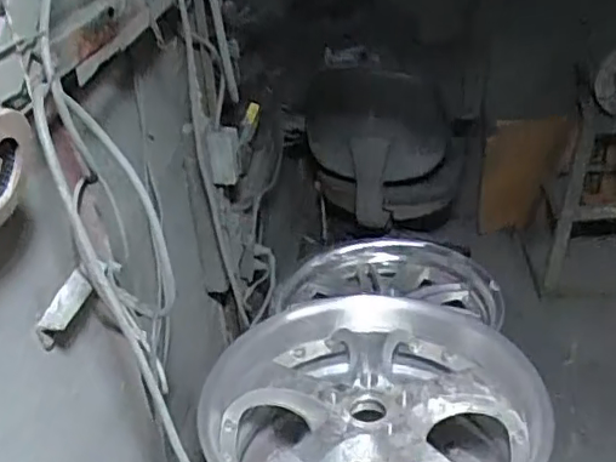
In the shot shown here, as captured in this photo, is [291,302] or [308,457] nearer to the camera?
[308,457]

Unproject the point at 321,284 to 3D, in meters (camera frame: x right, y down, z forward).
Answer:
(0.030, 0.121, 1.541)

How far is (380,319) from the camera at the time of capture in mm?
1153

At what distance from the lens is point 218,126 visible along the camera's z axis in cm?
124.4

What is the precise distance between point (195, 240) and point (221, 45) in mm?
355

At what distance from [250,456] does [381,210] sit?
95.4 cm

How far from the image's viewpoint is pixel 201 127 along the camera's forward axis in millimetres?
1203

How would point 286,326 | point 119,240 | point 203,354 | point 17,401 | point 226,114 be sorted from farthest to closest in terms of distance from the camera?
point 203,354 > point 226,114 > point 286,326 > point 119,240 > point 17,401

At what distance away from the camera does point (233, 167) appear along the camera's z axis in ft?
4.165

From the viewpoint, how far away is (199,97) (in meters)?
1.187

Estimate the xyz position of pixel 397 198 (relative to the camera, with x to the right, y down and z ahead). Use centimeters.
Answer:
(24.3, -8.8, 191.3)

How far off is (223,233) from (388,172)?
2.056 ft

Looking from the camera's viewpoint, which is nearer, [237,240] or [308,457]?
[308,457]

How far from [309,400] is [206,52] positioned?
2.039ft

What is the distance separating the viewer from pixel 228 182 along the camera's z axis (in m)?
1.266

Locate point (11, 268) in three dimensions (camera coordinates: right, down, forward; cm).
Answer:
(-28.5, 3.6, 63.8)

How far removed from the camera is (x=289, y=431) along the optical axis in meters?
1.229

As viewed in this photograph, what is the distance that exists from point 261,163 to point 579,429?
3.172ft

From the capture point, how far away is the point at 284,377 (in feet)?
3.333

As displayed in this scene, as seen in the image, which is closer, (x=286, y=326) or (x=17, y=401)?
(x=17, y=401)

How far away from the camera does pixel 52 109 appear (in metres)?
0.627

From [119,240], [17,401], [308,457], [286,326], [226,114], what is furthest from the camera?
[226,114]

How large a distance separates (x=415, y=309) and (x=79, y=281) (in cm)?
60.3
